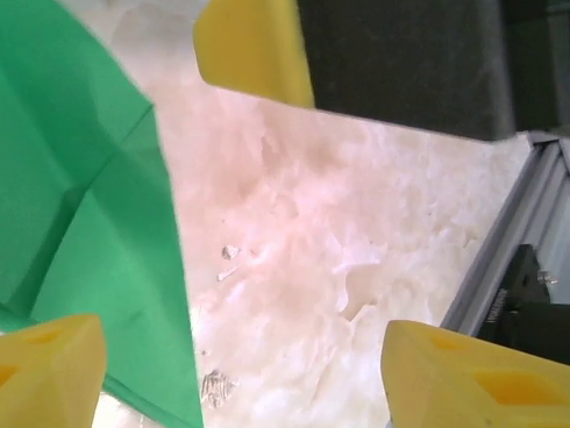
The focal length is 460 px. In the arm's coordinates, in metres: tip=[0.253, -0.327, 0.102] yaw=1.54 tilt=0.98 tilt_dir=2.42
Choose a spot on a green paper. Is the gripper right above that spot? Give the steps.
Green paper: at (25, 191)
Spot straight below the gripper: (66, 316)
Offset right in the picture ≈ -0.018 m
Offset up in the picture ≈ 0.041 m
Picture right, in the arm's axes = (cos(yaw), sin(yaw)) = (cos(1.54), sin(1.54)) = (0.031, 1.000)
Picture up, in the arm's axes = (-sin(yaw), cos(yaw)) = (-1.000, 0.031)
Move = offset right × picture right + offset up × picture up = -0.018 × (0.031, 1.000) + 0.041 × (-1.000, 0.031) = (-0.042, -0.017) m
New position = tip + move = (0.253, -0.327) + (-0.042, -0.017) = (0.211, -0.344) m
Length of the move = √((-0.042)² + (-0.017)²) = 0.045 m
Lined up (within 0.02 m)? 0.045 ≥ 0.02, so no
